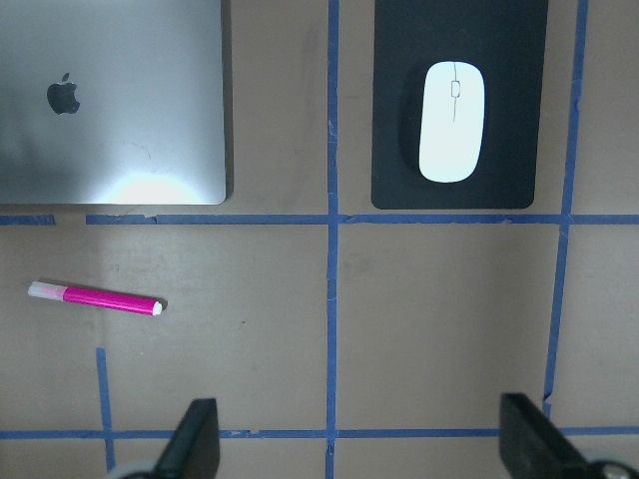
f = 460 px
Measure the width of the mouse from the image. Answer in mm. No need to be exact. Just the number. 58
